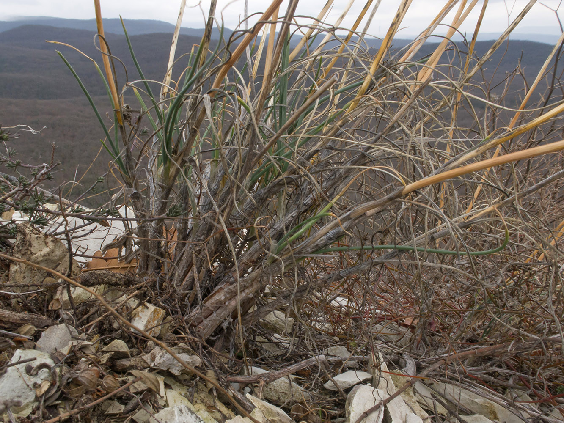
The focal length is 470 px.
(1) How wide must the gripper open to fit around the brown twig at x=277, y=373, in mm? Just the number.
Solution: 7
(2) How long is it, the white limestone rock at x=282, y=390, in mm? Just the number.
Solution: 55
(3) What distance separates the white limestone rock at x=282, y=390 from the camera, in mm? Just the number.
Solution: 406
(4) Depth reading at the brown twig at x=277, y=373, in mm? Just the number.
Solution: 395
